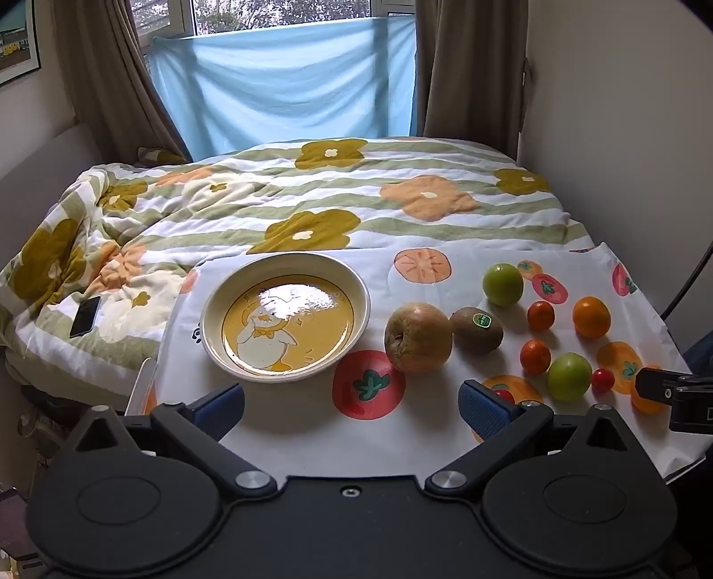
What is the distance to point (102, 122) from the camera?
1.13m

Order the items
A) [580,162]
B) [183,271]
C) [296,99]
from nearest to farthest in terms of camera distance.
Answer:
[183,271] < [580,162] < [296,99]

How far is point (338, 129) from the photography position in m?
1.49

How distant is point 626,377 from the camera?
31.1 cm

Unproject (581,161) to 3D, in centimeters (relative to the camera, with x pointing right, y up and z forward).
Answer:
(85.7, 54.7, 92.6)

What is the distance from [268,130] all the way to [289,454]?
5.236ft

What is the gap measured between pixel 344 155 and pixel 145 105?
106.1 centimetres

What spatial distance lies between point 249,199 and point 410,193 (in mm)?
508

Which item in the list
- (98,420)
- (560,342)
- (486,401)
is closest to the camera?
(98,420)

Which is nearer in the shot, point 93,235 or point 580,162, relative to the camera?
point 93,235

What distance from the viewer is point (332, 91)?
1353 millimetres

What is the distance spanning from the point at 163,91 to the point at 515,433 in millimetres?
1879

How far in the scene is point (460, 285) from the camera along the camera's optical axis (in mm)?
433

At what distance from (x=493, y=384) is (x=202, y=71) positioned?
1729mm

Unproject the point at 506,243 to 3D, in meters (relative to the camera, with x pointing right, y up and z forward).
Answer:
(0.395, 0.167, 0.771)

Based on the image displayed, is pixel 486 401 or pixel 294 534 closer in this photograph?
pixel 294 534

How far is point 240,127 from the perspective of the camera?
142.6cm

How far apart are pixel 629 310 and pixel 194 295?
0.65m

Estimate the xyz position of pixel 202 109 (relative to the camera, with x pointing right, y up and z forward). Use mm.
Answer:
(-742, 999, 1328)

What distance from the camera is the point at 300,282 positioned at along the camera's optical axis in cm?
43.3

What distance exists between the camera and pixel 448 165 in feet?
3.56

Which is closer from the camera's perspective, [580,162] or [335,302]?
[335,302]

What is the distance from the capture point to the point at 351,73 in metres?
1.29
